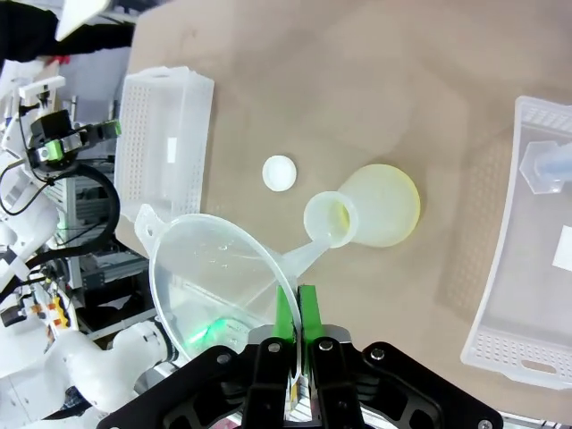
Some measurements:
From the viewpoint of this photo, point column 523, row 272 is 31.7 cm away.
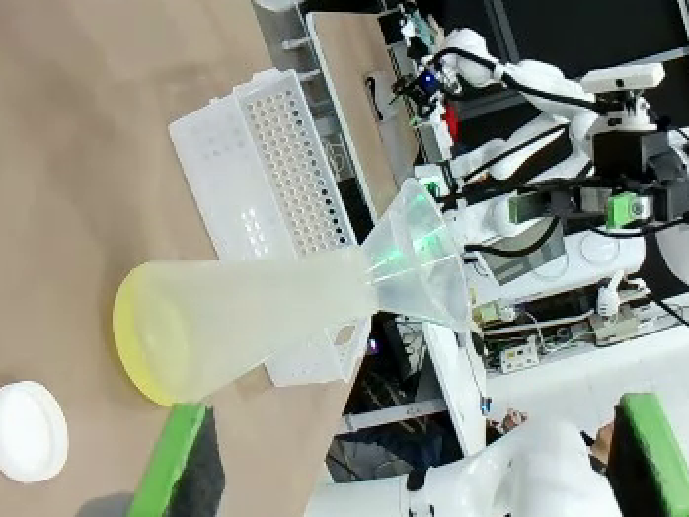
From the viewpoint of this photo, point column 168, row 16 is 66.8 cm away.
